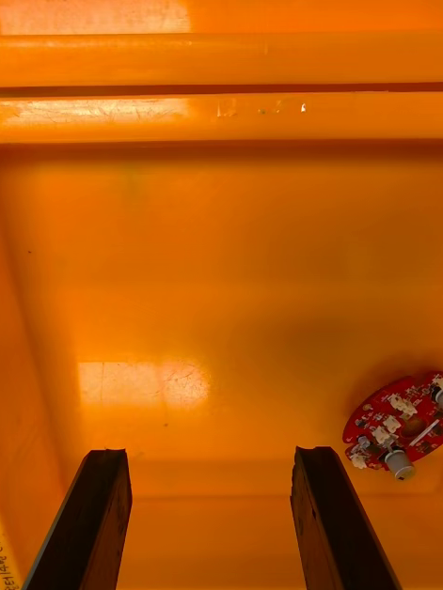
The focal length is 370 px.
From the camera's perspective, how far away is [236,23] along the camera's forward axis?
0.552ft

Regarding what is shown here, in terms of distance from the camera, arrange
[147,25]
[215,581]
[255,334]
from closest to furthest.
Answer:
[147,25], [255,334], [215,581]

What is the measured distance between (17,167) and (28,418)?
159mm

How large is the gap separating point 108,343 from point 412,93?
0.204 metres

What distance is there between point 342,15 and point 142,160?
0.117 m

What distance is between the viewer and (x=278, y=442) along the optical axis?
274mm

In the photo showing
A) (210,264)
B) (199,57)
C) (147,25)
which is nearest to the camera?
(199,57)

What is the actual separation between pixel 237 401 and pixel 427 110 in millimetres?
199

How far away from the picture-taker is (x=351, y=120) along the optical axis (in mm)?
129

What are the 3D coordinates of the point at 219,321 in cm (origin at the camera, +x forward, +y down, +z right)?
(23.1, 1.7, -0.1)

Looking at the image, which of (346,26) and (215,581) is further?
(215,581)

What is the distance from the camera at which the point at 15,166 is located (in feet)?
0.626

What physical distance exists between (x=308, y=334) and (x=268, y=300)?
0.036 meters

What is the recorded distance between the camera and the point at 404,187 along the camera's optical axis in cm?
19.7

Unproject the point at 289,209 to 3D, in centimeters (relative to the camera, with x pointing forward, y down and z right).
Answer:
(20.2, -4.7, 3.7)

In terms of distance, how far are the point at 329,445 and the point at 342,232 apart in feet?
0.534

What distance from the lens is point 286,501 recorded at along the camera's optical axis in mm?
297

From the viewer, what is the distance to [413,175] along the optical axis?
0.195 meters

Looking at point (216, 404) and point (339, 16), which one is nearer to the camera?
point (339, 16)

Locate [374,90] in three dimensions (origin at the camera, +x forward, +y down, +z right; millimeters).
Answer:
(126, -71, 53)

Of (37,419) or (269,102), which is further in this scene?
(37,419)

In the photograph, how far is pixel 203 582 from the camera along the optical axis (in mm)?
257

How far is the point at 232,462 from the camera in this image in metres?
0.282
